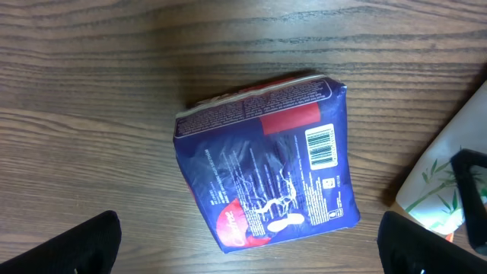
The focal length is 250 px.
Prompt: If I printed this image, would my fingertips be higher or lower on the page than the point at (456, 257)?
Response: Higher.

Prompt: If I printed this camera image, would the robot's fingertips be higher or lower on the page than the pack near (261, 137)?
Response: Lower.

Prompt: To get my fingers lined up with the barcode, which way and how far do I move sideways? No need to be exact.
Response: 2 inches to the right.

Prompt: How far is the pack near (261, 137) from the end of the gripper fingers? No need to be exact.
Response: 3 inches.

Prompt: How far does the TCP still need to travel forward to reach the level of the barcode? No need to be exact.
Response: 3 inches.

